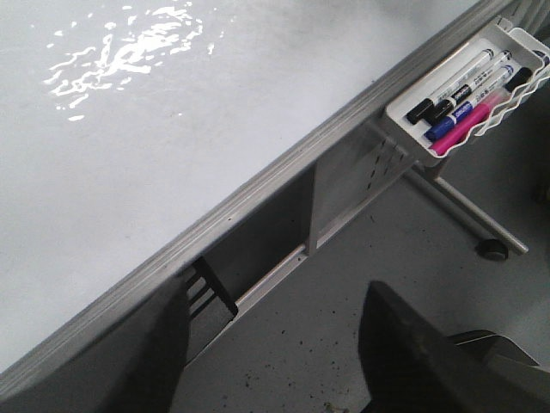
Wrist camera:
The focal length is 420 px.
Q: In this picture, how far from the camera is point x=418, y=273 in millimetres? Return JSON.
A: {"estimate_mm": 1090}
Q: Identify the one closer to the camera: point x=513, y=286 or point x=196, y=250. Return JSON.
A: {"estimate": "point x=196, y=250"}
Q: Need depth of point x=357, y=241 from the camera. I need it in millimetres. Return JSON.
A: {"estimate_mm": 1137}
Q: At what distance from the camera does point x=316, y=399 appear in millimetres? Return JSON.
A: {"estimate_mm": 971}
